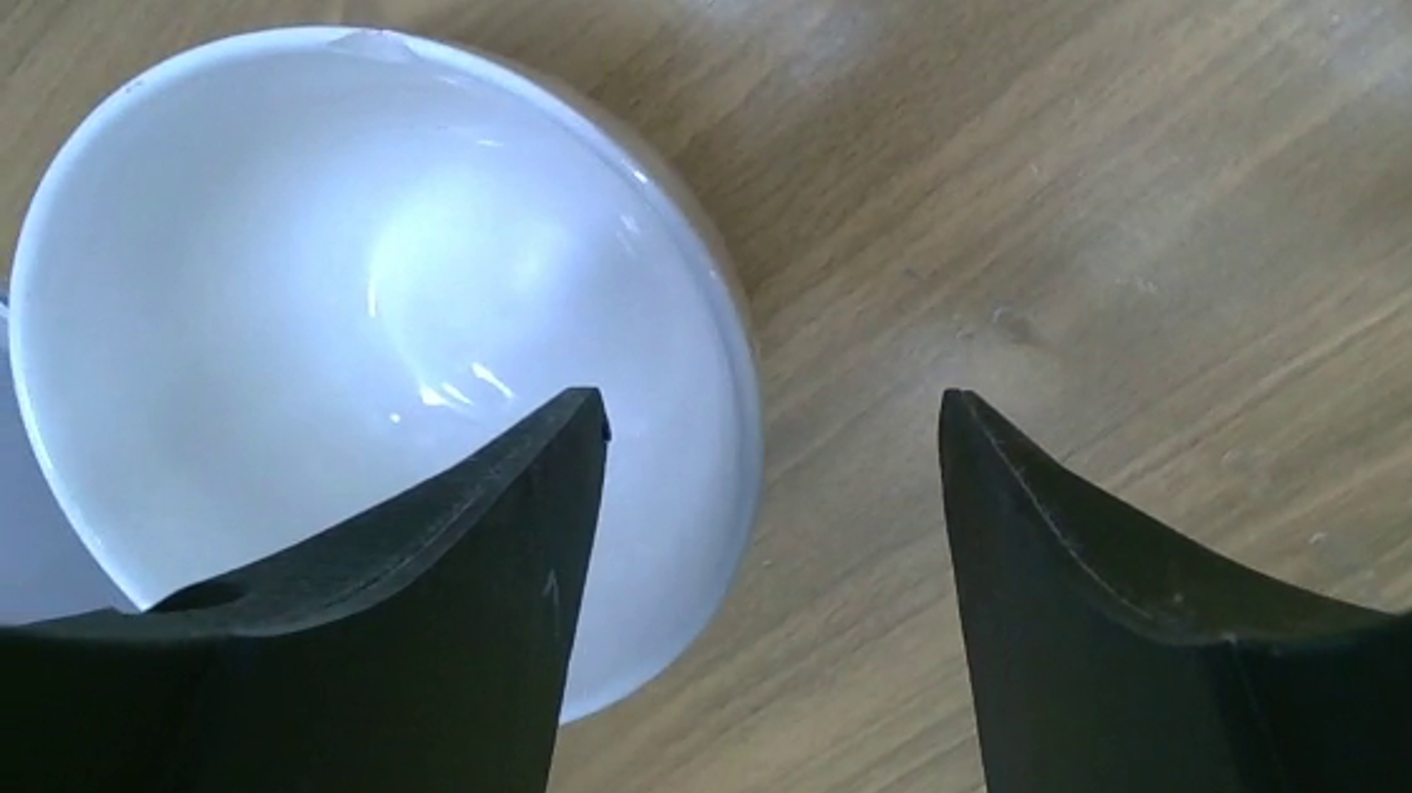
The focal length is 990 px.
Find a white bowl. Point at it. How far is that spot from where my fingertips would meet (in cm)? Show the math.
Where the fingertips would meet: pixel (769, 413), depth ≈ 14.9 cm
White bowl: pixel (320, 253), depth ≈ 18.2 cm
Forward = object depth − fingertip depth = 18.2 − 14.9 = 3.3 cm
Right of the fingertips ≈ -8.5 cm
Down from the fingertips ≈ -2.5 cm
Distance = √(forward² + right² + down²) = √(3.3² + (-8.5)² + (-2.5)²) = 9.5 cm
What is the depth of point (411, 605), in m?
0.079
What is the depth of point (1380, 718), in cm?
4.1
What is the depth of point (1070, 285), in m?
0.199
